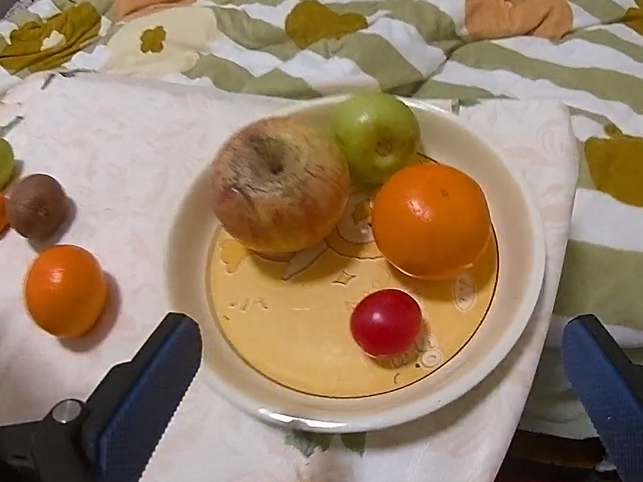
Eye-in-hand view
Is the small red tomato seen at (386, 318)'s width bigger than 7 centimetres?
No.

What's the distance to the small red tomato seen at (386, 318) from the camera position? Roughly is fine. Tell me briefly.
The small red tomato seen at (386, 318) sits 18 centimetres from the camera.

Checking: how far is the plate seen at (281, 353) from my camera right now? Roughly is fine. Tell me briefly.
Looking through the camera, the plate seen at (281, 353) is about 20 centimetres away.

